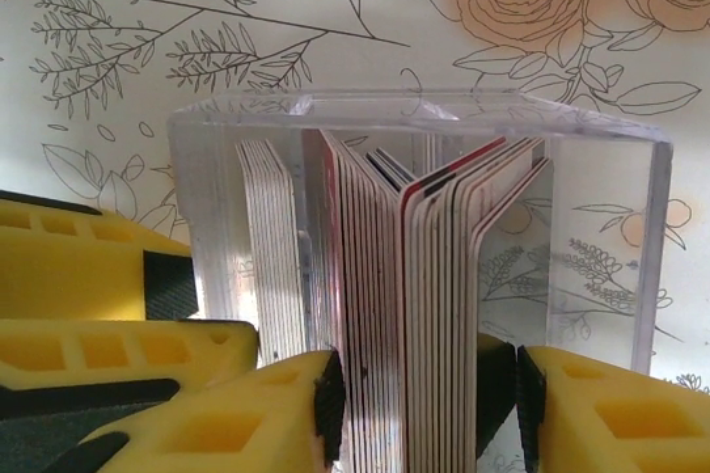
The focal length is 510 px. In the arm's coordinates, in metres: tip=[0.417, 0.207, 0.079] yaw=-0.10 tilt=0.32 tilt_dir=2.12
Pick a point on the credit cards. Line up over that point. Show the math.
Credit cards: at (419, 295)
Going straight down, the gripper lands at: (429, 371)
Offset right in the picture ≈ -0.001 m
Offset up in the picture ≈ 0.017 m
Picture right, in the arm's axes = (cos(yaw), sin(yaw)) = (cos(-0.10), sin(-0.10)) = (0.995, -0.100)
Picture up, in the arm's axes = (-sin(yaw), cos(yaw)) = (0.100, 0.995)
Move = offset right · picture right + offset up · picture up = -0.001 · (0.995, -0.100) + 0.017 · (0.100, 0.995) = (0.001, 0.017) m
Target = tip + move = (0.417, 0.207) + (0.001, 0.017) = (0.418, 0.224) m
Length of the move = √(0.001² + 0.017²) = 0.017 m
Lined up already (within 0.02 m)? 0.017 < 0.02, so yes
